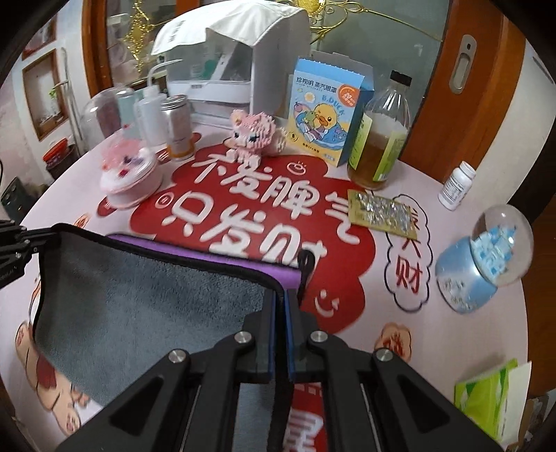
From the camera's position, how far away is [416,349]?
0.595ft

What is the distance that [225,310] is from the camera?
15.2cm

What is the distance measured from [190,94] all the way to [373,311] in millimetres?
496

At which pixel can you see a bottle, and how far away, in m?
[382,136], 0.249 m

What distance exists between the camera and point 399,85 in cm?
19.5

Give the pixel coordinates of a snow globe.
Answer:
(487, 254)

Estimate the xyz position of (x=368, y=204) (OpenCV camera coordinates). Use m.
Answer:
(0.134, -0.052, 0.296)

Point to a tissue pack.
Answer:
(487, 396)

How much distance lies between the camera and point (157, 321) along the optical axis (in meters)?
0.15

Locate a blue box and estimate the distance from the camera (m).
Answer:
(327, 111), 0.295 m

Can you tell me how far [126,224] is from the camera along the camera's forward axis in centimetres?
24.3

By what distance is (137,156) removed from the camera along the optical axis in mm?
240

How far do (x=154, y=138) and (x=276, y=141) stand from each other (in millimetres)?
261

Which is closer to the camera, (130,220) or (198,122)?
(130,220)

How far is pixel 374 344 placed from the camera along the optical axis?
18.6 cm

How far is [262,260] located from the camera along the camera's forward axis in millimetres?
231

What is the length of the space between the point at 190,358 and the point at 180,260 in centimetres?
11.9

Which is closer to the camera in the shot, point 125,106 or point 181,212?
point 181,212

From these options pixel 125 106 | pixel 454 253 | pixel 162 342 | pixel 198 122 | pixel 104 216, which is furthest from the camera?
pixel 198 122

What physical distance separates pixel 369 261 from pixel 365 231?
0.05m

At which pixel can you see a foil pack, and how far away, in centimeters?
(382, 212), 28.9 centimeters

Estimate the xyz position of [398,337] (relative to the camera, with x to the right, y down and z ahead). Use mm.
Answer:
(132, 109, 190)

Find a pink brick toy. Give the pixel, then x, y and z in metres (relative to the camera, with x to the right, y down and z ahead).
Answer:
(254, 136), at (-0.038, -0.156, 0.295)
